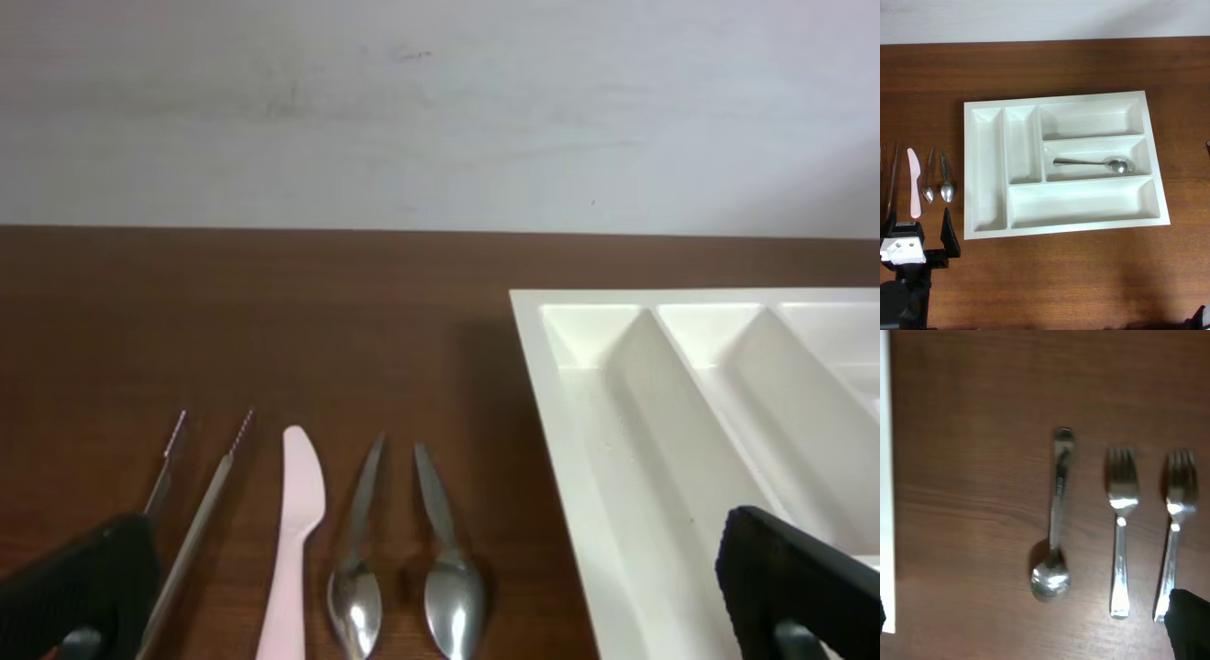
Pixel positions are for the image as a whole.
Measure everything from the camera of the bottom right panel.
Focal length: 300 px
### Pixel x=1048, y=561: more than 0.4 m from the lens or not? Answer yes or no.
no

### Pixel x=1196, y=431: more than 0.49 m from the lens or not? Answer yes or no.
no

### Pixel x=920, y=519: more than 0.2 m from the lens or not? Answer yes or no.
yes

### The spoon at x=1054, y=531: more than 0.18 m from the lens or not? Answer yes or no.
yes

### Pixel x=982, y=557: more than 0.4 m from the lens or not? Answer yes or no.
no

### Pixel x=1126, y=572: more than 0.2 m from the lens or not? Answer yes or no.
yes

